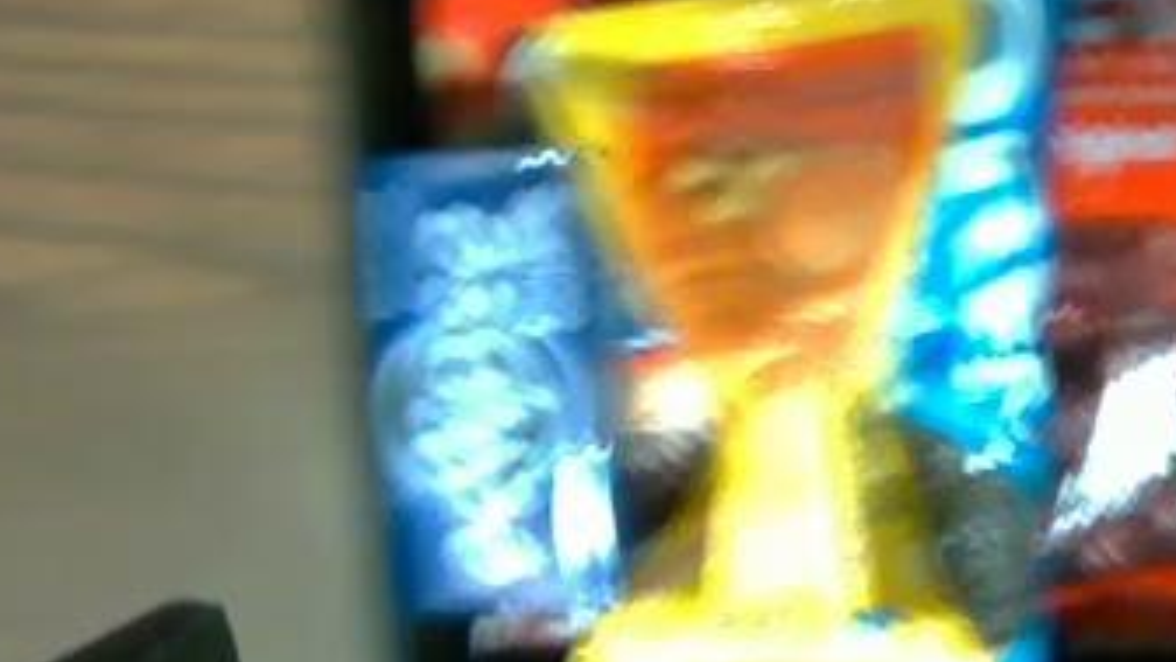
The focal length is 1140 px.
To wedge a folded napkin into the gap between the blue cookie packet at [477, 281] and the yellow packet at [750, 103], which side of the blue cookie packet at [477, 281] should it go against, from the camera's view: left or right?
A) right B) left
A
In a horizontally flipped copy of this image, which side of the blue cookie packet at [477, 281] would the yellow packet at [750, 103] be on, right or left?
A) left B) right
A
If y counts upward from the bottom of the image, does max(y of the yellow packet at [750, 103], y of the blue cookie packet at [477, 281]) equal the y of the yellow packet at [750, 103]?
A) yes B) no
A
